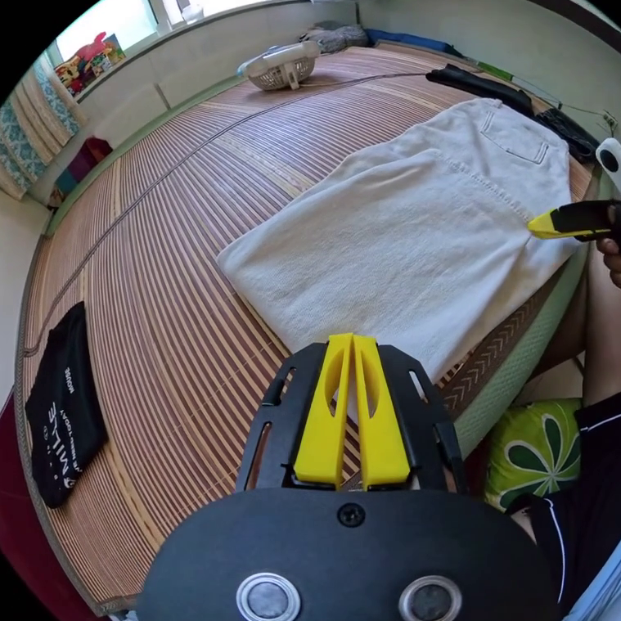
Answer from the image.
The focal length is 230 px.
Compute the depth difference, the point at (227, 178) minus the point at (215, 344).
15 centimetres
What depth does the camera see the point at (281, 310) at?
26 centimetres
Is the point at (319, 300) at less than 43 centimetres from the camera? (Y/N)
Y
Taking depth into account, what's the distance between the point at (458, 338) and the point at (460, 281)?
8 centimetres
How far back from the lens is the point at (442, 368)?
23 centimetres
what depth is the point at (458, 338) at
23 centimetres
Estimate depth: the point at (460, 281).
26 centimetres
